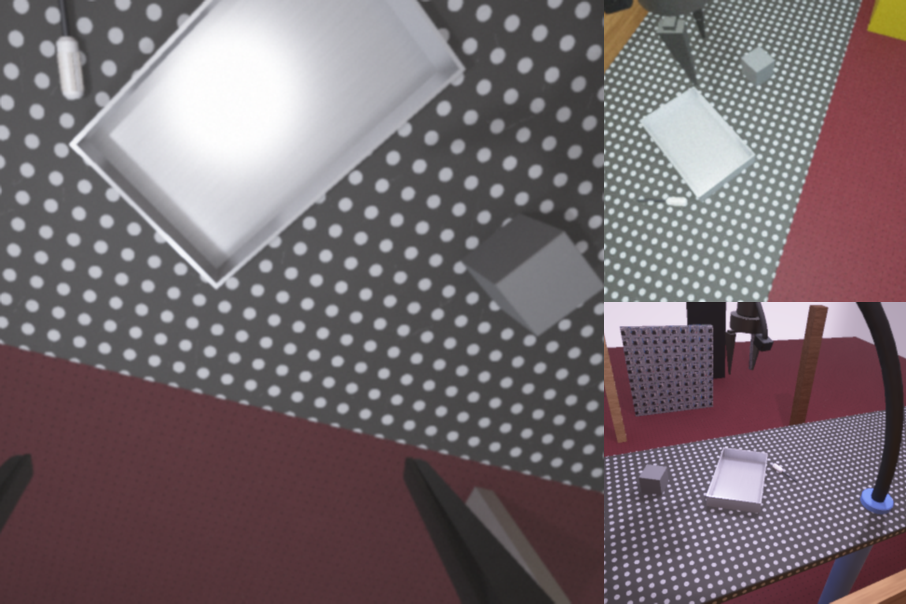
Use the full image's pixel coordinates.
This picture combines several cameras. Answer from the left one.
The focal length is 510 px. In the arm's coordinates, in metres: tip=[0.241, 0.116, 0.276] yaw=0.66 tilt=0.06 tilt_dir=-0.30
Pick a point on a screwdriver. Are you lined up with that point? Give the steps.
Screwdriver: at (67, 42)
Where the gripper would land: (216, 186)
Gap right in the image ≈ -0.103 m
Gap up in the image ≈ 0.102 m
Image right, in the arm's axes = (cos(yaw), sin(yaw)) = (cos(0.66), sin(0.66)) = (0.790, 0.613)
Image up, in the arm's axes = (-sin(yaw), cos(yaw)) = (-0.613, 0.790)
Move = gap right × image right + gap up × image up = -0.103 × (0.790, 0.613) + 0.102 × (-0.613, 0.790) = (-0.144, 0.017) m
Goal = tip + move = (0.241, 0.116) + (-0.144, 0.017) = (0.097, 0.133) m
Length of the move = √((-0.144)² + 0.017²) = 0.145 m
Lined up (within 0.02 m)? 0.145 ≥ 0.02, so no
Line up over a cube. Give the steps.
Cube: at (533, 273)
Where the gripper would land: (216, 186)
Gap right in the image ≈ 0.230 m
Gap up in the image ≈ -0.053 m
Image right, in the arm's axes = (cos(yaw), sin(yaw)) = (cos(0.66), sin(0.66)) = (0.790, 0.613)
Image up, in the arm's axes = (-sin(yaw), cos(yaw)) = (-0.613, 0.790)
Move = gap right × image right + gap up × image up = 0.230 × (0.790, 0.613) + (-0.053) × (-0.613, 0.790) = (0.214, 0.099) m
Goal = tip + move = (0.241, 0.116) + (0.214, 0.099) = (0.455, 0.215) m
Length of the move = √(0.214² + 0.099²) = 0.236 m
Lined up to begin with (within 0.02 m)? 0.236 ≥ 0.02, so no
